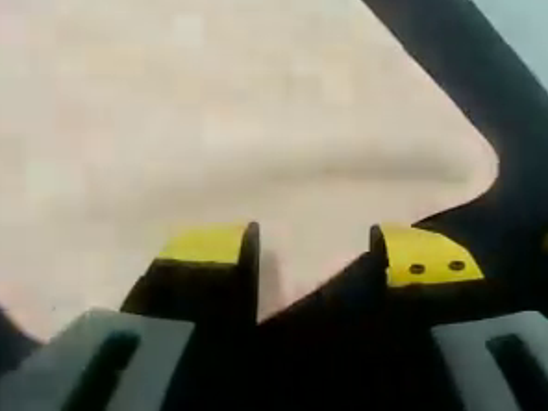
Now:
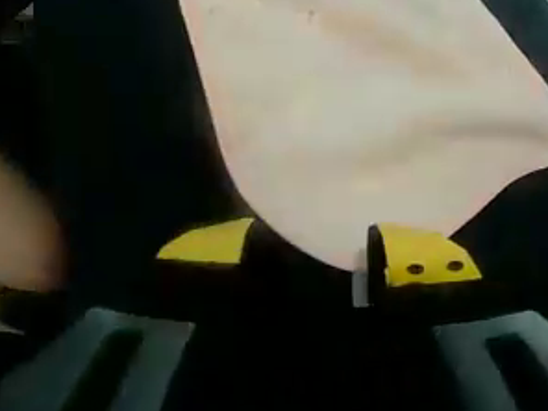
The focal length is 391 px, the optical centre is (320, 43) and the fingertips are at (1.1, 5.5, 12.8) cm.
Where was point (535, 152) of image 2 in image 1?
[438, 191]
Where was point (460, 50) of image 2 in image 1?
[350, 78]
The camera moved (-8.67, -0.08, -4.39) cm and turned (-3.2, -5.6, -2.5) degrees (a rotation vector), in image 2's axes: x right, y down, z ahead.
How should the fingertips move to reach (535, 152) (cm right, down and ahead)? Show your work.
Same point in image 1: (438, 191)
Lens distortion: too large to triangulate
Depth by eye ≈ 29.3 cm
Right of the camera ≈ 18.7 cm
Down from the camera ≈ 9.5 cm
Offset = (right, down, depth) - fingertips = (18.7, 9.5, 29.3) - (1.1, 5.5, 12.8) = (17.6, 4.0, 16.5) cm
If I closed now, would that point be between the fingertips? no
